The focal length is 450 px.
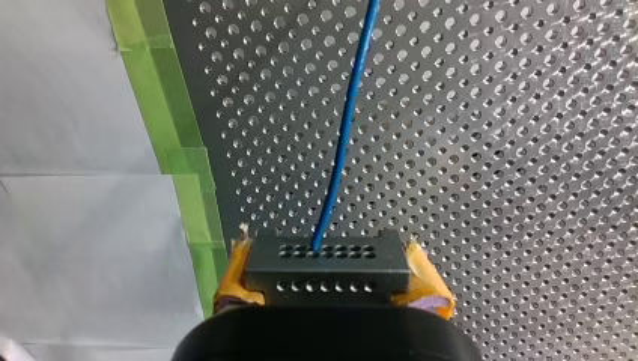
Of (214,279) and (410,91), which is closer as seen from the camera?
(410,91)

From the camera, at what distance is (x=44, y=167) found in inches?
18.23

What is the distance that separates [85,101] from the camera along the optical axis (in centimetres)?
42.6

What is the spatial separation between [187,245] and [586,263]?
0.418 m

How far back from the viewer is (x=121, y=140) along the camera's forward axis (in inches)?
17.32

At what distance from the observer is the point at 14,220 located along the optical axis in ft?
1.634

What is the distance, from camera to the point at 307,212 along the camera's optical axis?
460 mm

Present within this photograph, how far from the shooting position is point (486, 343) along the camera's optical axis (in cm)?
52.2

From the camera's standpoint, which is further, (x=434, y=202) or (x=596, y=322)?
(x=596, y=322)

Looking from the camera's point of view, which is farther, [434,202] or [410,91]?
[434,202]

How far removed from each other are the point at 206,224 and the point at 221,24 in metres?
0.200

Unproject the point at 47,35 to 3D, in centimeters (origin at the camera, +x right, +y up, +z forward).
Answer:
(-24.2, 14.0, 40.1)

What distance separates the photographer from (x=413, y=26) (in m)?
0.376

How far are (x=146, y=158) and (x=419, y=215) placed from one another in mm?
275

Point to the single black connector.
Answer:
(327, 263)

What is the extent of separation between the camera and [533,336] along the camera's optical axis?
512 mm

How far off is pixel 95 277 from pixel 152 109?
23.1cm

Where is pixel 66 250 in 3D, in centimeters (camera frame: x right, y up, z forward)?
(-28.6, -6.4, 51.2)
